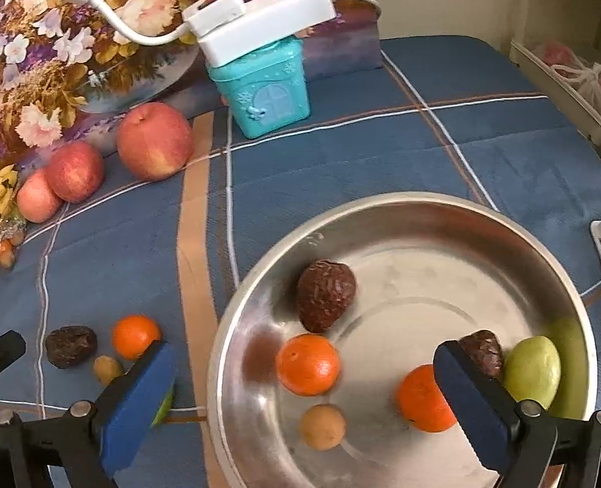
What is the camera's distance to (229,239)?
8.84 inches

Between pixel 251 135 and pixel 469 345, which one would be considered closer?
pixel 469 345

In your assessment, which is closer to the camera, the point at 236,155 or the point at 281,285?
the point at 281,285

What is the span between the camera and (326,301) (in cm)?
17.1

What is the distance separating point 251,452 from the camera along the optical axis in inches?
5.58

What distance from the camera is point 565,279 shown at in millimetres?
138

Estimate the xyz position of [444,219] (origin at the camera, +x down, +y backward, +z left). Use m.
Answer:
(-0.016, -0.184, -0.093)

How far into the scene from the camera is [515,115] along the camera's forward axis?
0.811ft

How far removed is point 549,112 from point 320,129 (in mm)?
271

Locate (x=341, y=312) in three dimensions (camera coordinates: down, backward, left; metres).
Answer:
(0.040, -0.175, -0.024)

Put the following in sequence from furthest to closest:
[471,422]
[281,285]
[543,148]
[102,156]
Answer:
[102,156] → [543,148] → [281,285] → [471,422]

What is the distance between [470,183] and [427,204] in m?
0.070

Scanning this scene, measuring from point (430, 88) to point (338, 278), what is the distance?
0.247m

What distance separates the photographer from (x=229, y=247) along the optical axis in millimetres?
222

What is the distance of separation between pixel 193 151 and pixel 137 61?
5.12 inches

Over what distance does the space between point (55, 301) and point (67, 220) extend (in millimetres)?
104

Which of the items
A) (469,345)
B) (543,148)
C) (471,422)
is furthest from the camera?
(543,148)

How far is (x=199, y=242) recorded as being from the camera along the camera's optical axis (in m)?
0.229

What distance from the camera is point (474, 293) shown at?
177 mm

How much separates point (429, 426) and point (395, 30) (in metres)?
0.453

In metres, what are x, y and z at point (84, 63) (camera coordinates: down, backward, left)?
(-0.206, -0.240, 0.242)

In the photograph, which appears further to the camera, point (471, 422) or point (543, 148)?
point (543, 148)

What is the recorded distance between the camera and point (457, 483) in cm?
12.4
